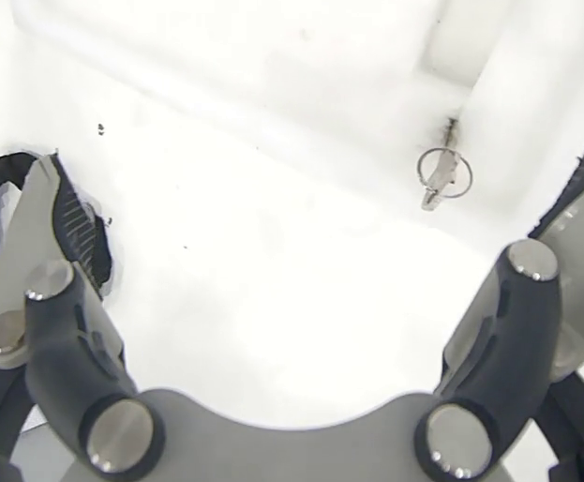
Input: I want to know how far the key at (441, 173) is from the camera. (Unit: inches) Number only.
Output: 7.2
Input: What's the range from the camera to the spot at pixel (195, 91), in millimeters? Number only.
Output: 218
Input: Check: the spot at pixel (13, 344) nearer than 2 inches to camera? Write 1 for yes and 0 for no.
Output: 0
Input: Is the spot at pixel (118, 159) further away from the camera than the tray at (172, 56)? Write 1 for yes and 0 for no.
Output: 1
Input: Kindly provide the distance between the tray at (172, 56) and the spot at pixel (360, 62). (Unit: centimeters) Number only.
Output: 9.9
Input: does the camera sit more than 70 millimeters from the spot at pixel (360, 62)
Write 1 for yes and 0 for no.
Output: 1
